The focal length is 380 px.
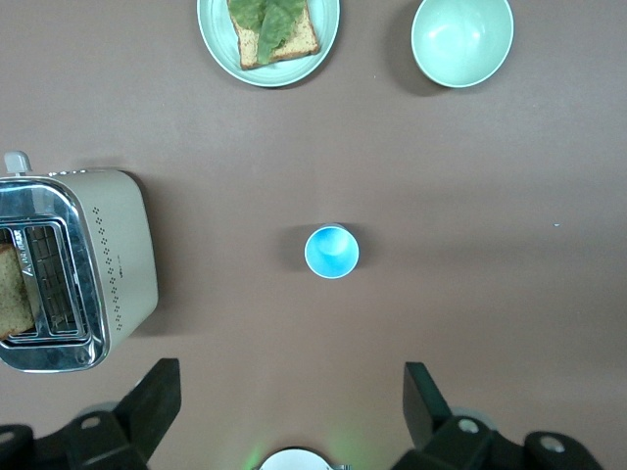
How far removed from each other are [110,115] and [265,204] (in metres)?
0.275

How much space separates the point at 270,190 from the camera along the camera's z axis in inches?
23.92

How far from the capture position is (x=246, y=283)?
2.114 feet

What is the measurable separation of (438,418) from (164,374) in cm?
9.5

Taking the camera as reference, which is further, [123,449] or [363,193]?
[363,193]

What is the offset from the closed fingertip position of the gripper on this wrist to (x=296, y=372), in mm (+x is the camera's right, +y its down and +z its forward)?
(-26, 178, 519)

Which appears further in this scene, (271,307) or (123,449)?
(271,307)

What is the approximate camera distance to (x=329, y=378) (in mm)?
685

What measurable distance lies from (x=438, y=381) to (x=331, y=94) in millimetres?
527

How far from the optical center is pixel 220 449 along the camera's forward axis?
0.725 m

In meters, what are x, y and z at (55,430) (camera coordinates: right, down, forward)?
(-0.497, 0.364, 0.717)

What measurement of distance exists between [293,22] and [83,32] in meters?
0.313

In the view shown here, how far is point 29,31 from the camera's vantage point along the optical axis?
0.556 m

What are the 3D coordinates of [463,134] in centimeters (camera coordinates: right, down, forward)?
(22.7, -16.2, 58.4)

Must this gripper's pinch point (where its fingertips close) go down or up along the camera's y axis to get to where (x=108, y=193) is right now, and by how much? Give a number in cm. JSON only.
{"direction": "up", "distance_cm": 12.4}

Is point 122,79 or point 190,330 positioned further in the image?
point 190,330

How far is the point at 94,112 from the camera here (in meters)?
0.582

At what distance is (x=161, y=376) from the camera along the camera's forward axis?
13.5 centimetres

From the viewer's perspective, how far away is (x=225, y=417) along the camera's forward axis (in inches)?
27.84

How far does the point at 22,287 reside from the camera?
459mm

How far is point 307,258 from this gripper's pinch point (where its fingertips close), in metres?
0.408

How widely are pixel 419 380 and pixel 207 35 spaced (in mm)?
558

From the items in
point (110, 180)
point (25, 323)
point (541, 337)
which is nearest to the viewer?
point (25, 323)

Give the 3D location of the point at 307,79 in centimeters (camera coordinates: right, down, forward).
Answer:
(-1.4, -23.9, 56.8)

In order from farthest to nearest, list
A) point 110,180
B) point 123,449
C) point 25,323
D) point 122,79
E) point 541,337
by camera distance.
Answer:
point 541,337
point 122,79
point 110,180
point 25,323
point 123,449

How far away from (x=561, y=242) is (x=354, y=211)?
347 millimetres

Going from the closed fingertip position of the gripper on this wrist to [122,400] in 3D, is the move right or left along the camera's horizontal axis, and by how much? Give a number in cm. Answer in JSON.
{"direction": "left", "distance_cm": 5.1}
